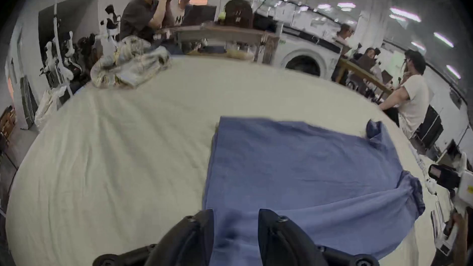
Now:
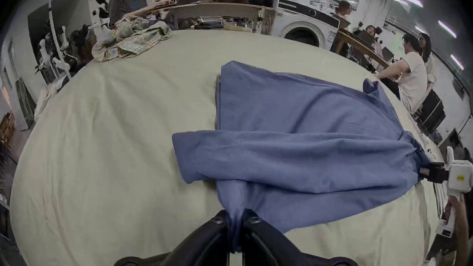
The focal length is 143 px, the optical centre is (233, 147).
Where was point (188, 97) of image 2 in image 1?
[182, 160]
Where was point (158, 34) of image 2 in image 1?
[157, 63]
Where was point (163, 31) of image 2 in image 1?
[163, 59]
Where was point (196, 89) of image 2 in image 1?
[191, 149]
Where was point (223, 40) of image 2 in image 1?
[224, 75]
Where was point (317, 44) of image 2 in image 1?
[318, 73]
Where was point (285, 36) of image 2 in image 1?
[287, 64]
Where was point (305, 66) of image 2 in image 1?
[307, 109]
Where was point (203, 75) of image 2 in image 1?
[199, 129]
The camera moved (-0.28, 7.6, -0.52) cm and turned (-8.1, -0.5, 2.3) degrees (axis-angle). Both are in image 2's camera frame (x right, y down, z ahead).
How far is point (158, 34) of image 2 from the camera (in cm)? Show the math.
Match in image 1: (157, 63)
Lens distortion: too large to triangulate
Depth ≈ 40.7 cm
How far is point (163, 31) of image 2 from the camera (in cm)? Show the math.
Match in image 1: (163, 59)
Lens distortion: too large to triangulate
Depth ≈ 42.0 cm
